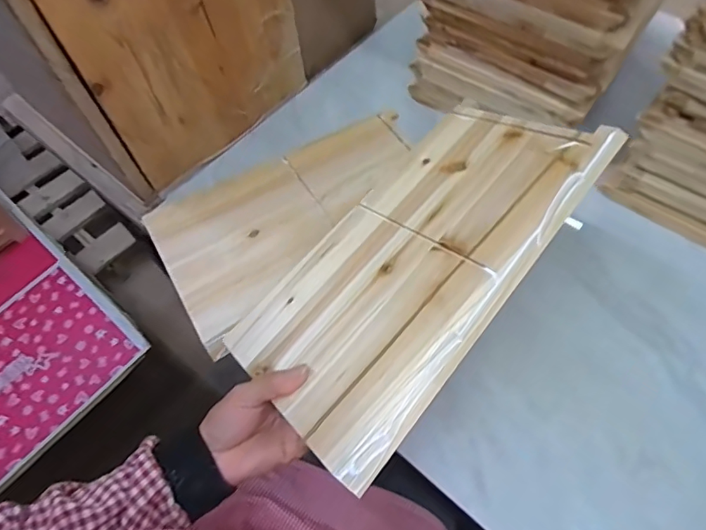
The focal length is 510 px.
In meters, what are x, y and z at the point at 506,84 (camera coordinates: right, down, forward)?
(0.191, -0.226, 0.632)

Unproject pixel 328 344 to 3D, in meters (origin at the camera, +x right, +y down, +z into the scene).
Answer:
(-0.022, 0.071, 0.451)

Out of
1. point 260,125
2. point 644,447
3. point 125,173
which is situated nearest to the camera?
point 644,447

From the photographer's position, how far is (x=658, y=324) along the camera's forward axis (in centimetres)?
55.0

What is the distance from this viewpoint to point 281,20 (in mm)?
680

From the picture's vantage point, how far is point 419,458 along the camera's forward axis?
49.8cm

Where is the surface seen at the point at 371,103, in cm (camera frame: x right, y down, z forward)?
(2.8, -25.3, 79.3)

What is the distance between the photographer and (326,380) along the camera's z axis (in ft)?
1.408

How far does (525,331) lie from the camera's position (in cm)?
56.5

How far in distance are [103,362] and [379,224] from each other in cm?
62.5

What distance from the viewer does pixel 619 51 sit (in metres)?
0.495

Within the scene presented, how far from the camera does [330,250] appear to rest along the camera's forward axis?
52.2cm

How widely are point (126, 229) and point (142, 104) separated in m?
0.907

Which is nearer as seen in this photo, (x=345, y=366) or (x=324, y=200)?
(x=345, y=366)

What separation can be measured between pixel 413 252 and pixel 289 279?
13.9 cm

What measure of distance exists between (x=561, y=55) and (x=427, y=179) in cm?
20.5

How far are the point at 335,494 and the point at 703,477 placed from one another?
403mm

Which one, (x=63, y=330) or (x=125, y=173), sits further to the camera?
(x=63, y=330)

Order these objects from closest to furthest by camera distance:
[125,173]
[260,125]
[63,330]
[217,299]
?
[217,299] < [125,173] < [260,125] < [63,330]

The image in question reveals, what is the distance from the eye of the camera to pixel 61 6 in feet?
1.536

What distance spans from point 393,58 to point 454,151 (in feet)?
1.156

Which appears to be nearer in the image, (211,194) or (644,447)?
(644,447)

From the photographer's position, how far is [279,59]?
2.329 ft
